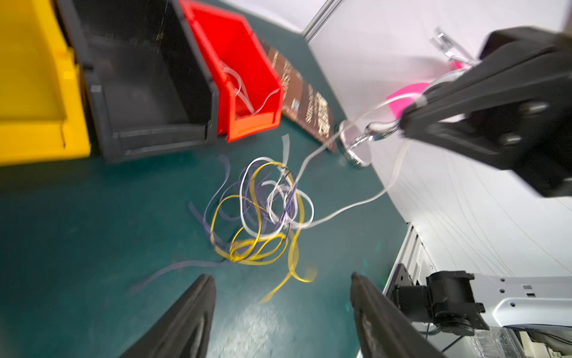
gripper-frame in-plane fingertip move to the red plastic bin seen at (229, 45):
left: 0.097 metres and up: 0.117 metres
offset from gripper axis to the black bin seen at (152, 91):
left: 0.177 metres and up: 0.058 metres
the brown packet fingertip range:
0.429 metres
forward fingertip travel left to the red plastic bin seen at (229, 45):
0.362 metres
